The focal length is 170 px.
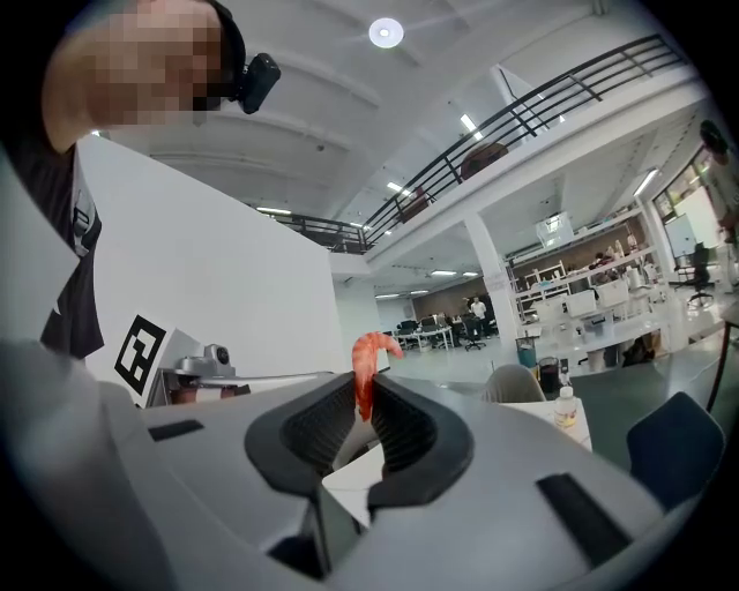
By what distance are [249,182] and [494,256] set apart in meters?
6.352

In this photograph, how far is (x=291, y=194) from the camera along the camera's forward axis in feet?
16.804

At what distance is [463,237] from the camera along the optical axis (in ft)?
10.350

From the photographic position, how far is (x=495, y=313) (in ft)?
6.454

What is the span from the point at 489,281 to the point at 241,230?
2734 millimetres

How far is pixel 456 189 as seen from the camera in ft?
7.108

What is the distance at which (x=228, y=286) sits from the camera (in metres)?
0.930

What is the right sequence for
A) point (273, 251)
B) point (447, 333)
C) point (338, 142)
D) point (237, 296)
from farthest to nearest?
point (447, 333) > point (338, 142) > point (273, 251) > point (237, 296)

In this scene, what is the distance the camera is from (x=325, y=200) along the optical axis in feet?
18.176

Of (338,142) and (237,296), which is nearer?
(237,296)

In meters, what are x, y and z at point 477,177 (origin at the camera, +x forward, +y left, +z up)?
(1.891, -1.494, 1.564)

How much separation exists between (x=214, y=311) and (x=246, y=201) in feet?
19.779

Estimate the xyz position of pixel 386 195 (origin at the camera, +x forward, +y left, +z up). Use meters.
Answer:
(5.857, -0.662, 3.501)

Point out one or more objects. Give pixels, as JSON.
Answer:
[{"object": "shrimp", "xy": [367, 372]}]

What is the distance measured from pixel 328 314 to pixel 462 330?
241.43 inches

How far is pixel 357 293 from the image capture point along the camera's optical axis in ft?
17.397

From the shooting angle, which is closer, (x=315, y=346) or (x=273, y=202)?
(x=315, y=346)

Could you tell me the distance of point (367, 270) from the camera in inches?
158.77
